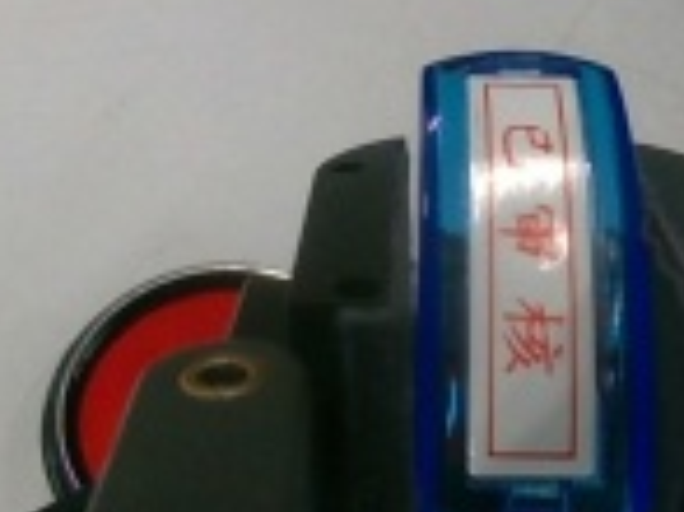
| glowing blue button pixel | Not in frame |
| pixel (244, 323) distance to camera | 9.4 centimeters |
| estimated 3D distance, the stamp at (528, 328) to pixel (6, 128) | 19.1 centimeters |
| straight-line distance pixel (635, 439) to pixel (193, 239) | 15.7 centimeters |
